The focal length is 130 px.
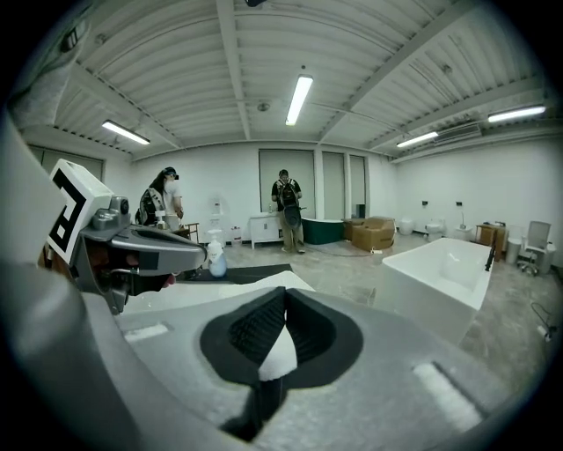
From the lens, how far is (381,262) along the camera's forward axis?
199.1 centimetres

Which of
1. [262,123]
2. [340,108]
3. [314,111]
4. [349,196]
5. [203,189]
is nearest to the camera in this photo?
[340,108]

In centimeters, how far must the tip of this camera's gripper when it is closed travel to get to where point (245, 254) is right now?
286.2

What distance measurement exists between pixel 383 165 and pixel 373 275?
164.51 inches

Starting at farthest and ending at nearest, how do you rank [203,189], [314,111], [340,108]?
[203,189], [314,111], [340,108]

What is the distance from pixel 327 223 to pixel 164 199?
316.1cm

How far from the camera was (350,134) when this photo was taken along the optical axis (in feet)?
10.042

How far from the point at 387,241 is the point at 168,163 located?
5.889m

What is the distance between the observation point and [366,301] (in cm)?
115.4

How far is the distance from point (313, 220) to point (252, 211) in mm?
1570

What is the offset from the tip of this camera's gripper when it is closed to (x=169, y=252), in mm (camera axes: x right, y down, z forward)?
(-129, -17, 20)

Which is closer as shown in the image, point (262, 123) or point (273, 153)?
point (262, 123)

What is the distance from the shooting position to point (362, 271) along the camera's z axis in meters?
1.773

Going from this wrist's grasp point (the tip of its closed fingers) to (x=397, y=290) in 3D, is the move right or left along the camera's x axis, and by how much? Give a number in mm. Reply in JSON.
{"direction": "right", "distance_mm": 783}

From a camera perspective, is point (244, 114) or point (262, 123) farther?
point (262, 123)

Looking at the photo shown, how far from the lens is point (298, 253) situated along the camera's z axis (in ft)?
9.016

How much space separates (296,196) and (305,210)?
1.270 meters

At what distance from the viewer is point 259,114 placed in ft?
7.533

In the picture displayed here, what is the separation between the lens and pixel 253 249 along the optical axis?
3.054 meters

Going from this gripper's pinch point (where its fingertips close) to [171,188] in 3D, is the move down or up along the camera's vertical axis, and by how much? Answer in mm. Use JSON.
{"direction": "up", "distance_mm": 477}

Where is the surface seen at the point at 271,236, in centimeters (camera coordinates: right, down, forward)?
(-30.9, 35.1, 311.4)

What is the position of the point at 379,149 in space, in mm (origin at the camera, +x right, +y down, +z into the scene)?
(3104, -2361, 3498)

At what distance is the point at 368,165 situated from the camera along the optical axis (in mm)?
3816

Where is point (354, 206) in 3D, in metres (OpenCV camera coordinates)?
(2.354, -0.503, 4.143)

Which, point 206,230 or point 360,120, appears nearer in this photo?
point 360,120

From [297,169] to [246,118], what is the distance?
1.907m

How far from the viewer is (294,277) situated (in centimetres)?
38.5
